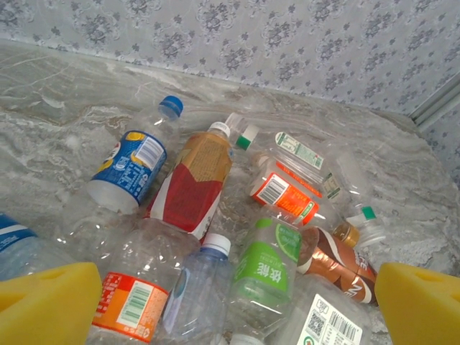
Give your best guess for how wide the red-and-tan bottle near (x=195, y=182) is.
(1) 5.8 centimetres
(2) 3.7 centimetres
1
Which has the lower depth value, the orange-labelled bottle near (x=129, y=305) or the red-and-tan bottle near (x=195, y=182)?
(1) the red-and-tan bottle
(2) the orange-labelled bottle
2
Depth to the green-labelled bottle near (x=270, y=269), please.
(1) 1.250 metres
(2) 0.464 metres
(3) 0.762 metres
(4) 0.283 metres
4
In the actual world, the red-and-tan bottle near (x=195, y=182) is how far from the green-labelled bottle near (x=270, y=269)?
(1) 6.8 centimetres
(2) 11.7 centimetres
2
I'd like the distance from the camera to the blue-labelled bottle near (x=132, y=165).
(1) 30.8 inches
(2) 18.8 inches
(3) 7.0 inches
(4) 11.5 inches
4
